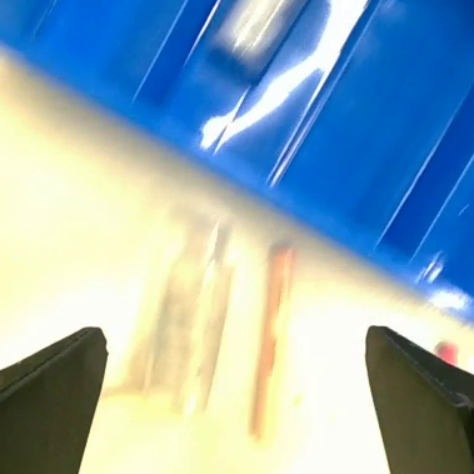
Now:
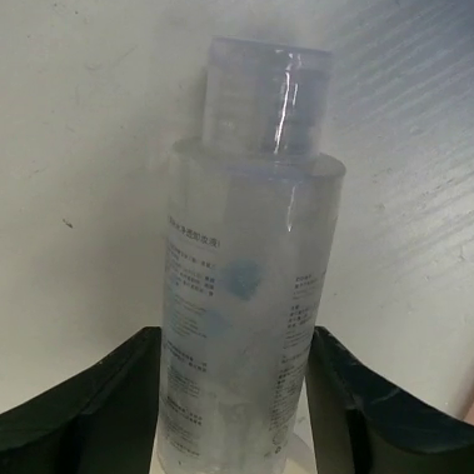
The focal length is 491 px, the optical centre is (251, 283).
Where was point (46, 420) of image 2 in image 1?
on the gripper
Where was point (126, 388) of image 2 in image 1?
on the gripper
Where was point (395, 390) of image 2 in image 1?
on the gripper
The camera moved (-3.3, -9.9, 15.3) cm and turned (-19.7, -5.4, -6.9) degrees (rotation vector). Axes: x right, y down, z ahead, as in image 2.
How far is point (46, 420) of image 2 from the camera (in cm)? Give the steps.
Match in image 1: it moves with the camera, so can't triangulate
Depth by eye ≈ 8.0 cm
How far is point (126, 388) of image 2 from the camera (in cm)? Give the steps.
Match in image 1: it moves with the camera, so can't triangulate
Depth by eye ≈ 10.5 cm
